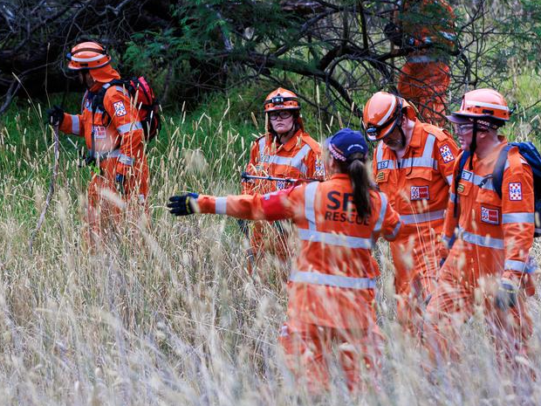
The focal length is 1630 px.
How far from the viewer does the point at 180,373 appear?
9.57 metres

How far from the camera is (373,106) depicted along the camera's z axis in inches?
401

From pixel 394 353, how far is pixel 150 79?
41.9 ft

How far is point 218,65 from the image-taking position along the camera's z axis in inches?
704

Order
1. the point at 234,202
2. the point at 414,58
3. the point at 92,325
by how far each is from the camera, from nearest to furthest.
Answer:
the point at 234,202 < the point at 92,325 < the point at 414,58

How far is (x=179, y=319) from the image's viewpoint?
1027 cm

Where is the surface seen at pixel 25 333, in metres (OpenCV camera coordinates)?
(-1.53, 0.82, 10.22)

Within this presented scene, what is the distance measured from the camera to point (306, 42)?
15992 millimetres

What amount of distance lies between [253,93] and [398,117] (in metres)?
8.37

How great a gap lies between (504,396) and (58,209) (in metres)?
5.82

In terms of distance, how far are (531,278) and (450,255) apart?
0.82 metres

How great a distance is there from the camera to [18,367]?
355 inches

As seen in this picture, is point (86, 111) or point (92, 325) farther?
point (86, 111)

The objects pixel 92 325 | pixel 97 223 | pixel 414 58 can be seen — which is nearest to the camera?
pixel 92 325

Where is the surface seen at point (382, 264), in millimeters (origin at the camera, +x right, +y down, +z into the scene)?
(796, 433, 11576)

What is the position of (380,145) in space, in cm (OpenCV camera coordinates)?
(72, -38, 1071)

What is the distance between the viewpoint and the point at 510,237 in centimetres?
844

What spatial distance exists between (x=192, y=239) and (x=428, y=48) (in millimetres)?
4508

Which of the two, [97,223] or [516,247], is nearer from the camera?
[516,247]

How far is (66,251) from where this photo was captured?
37.7ft

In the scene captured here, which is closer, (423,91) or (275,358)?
(275,358)

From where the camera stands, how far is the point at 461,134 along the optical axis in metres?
9.14

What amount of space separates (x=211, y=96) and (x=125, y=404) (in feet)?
39.2
